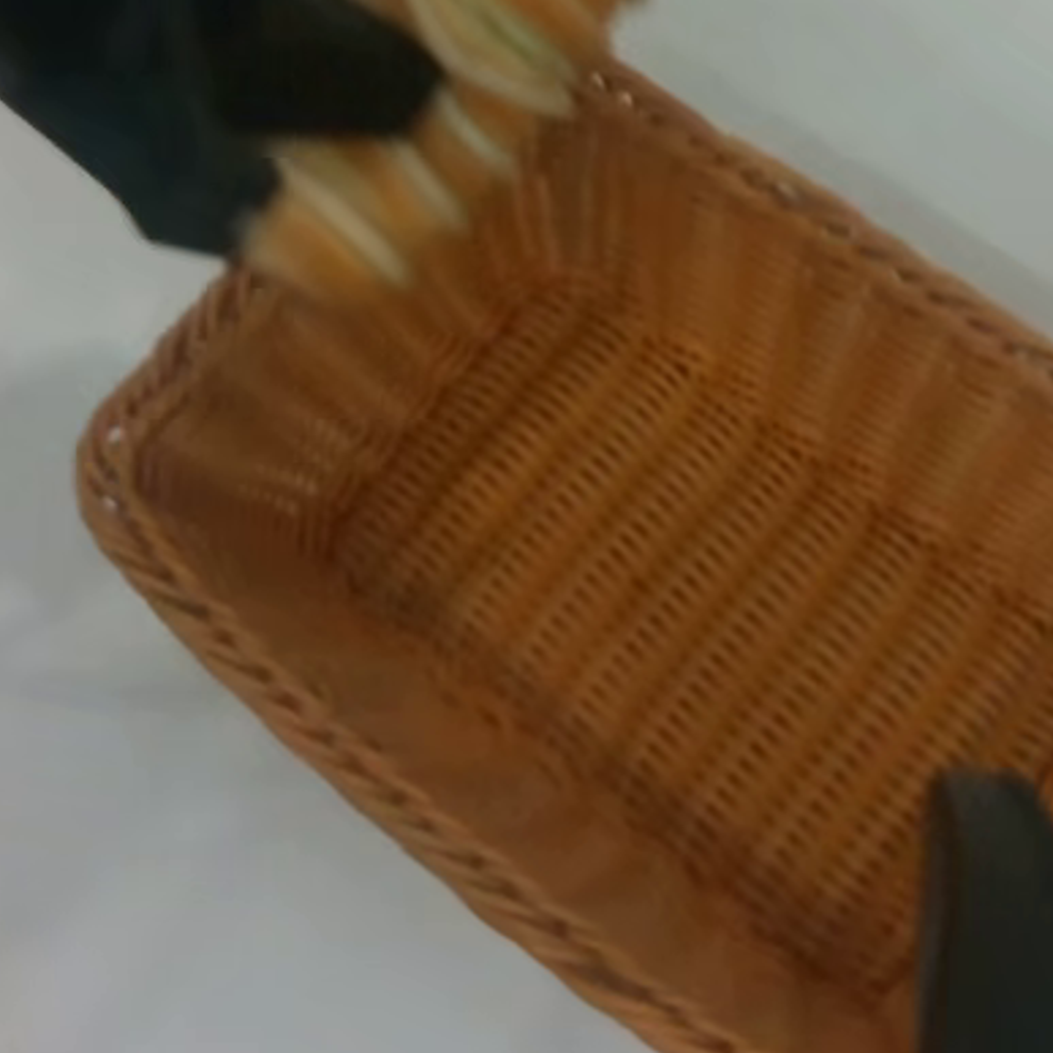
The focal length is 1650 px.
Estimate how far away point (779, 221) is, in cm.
46.3
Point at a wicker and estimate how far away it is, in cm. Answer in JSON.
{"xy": [687, 523], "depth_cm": 50.8}
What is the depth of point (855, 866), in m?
0.47
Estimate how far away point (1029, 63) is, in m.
0.57
